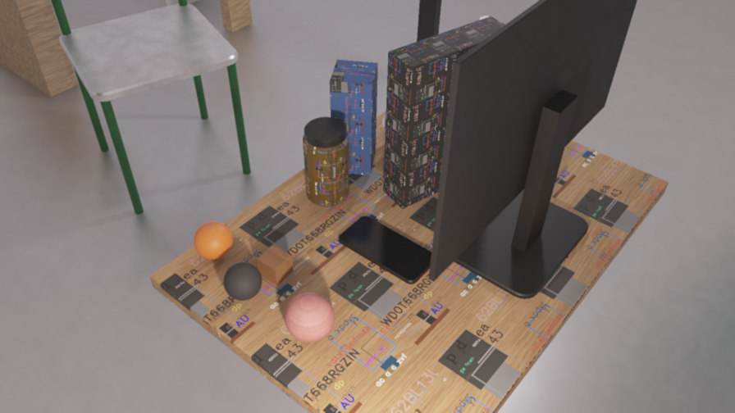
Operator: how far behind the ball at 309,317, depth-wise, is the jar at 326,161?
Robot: approx. 6.9 inches
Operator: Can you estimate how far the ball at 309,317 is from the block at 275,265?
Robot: approx. 5.2 inches
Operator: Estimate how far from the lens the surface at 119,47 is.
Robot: approx. 78.8 inches
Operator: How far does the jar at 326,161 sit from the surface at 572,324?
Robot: approx. 42.0 inches
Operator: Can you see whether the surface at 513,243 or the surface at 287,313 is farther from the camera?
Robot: the surface at 513,243
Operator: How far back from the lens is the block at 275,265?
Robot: approx. 39.3 inches
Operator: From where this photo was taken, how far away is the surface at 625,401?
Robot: approx. 65.3 inches
